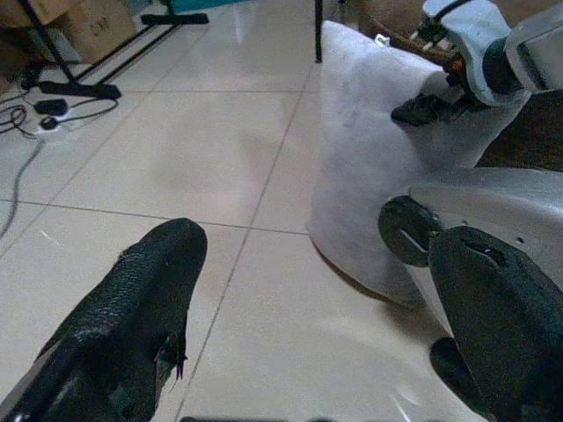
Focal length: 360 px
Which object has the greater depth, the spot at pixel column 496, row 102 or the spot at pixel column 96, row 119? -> The spot at pixel column 96, row 119.
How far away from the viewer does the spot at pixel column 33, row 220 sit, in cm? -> About 86.7 cm.
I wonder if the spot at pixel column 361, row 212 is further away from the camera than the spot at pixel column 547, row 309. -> Yes.
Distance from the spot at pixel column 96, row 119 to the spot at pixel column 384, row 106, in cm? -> About 105.3 cm.
